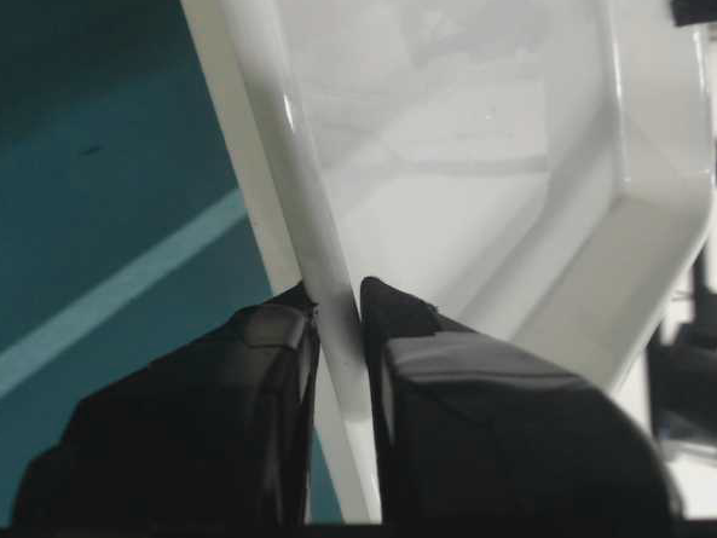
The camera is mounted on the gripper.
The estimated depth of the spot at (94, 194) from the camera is 242 mm.
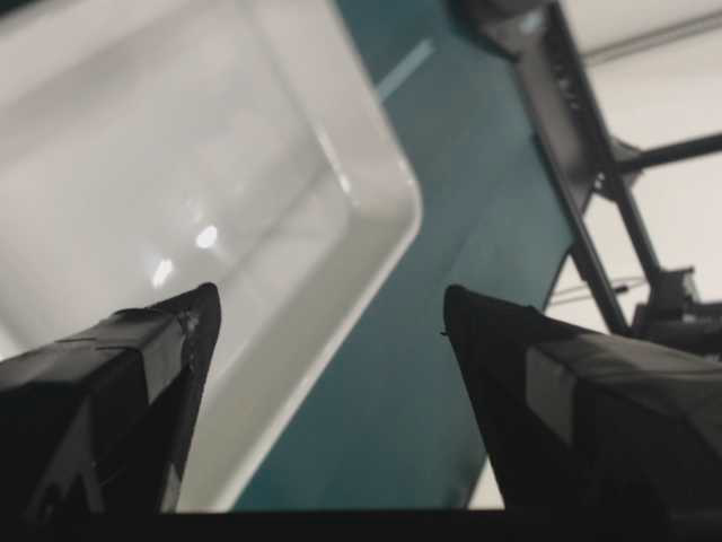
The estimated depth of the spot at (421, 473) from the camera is 499 mm.
